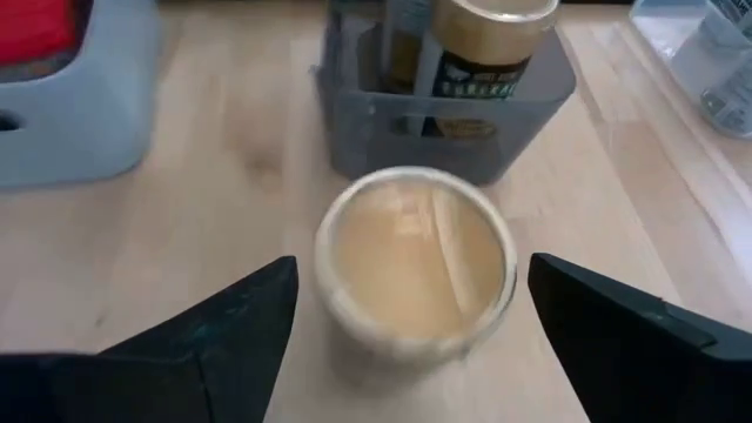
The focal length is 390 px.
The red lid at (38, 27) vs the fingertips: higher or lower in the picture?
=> In the picture, the red lid at (38, 27) appears higher than the fingertips.
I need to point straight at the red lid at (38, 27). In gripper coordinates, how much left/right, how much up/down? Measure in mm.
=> Shift 182mm to the left and 77mm up.
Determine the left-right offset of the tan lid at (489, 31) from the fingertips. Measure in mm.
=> My estimate is 40mm to the right.
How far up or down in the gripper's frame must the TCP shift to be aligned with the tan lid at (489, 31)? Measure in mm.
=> The gripper should go 72mm up.
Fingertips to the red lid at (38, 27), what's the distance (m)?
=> That's about 0.230m.
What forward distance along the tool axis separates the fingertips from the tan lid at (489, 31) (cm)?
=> Around 9.1cm to go.
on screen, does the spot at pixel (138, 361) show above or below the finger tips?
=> The spot at pixel (138, 361) appears below the finger tips in the image.
